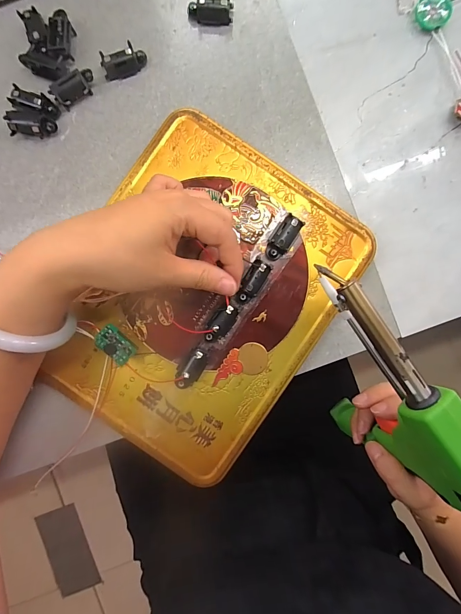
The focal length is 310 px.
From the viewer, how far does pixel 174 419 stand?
0.241 metres

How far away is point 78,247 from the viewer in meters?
0.161

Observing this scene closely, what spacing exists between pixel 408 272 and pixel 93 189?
26.6 centimetres

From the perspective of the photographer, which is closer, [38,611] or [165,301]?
[165,301]

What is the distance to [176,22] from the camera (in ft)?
0.799

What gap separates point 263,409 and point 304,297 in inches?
3.61

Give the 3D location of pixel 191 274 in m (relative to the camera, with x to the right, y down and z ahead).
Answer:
(-0.024, -0.020, 0.189)

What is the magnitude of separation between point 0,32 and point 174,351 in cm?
29.2

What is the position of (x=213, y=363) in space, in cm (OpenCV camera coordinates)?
(-1.3, 4.3, 24.1)

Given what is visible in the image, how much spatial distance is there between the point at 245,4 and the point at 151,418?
34.0 centimetres

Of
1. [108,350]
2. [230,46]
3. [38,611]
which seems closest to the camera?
[108,350]

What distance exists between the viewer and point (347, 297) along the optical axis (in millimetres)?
181

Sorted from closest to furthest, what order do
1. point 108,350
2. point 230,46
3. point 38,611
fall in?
1. point 108,350
2. point 230,46
3. point 38,611

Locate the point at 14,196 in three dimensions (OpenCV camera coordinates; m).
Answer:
(-0.174, -0.089, 0.247)

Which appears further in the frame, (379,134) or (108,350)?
(379,134)

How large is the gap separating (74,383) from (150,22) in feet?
0.968

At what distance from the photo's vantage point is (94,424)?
0.846 ft

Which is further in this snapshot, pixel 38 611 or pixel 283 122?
pixel 38 611

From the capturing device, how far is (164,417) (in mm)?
241

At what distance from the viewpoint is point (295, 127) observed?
0.818 feet

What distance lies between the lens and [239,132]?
24.9 centimetres

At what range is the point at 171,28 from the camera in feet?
0.800

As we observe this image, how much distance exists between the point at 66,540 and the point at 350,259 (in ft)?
4.328
